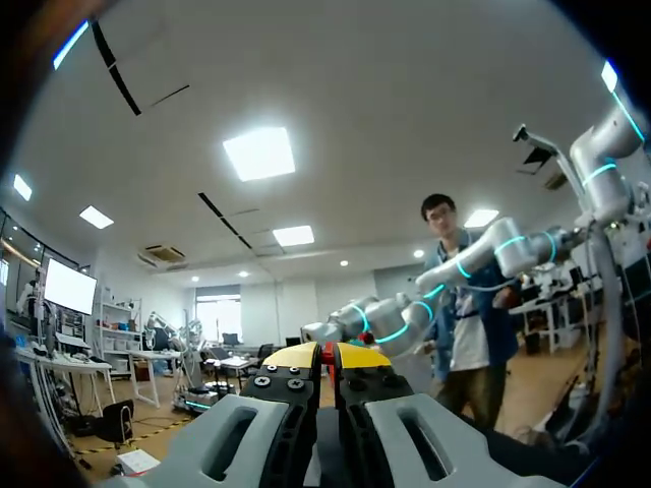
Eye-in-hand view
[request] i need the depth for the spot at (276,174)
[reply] about 2.07 meters
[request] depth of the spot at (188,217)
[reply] about 2.46 meters
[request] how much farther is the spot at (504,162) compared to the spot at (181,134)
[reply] about 0.71 meters
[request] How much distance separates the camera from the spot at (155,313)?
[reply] about 1.90 meters
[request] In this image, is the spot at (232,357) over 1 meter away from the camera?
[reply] yes
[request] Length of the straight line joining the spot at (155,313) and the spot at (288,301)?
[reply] about 3.47 meters
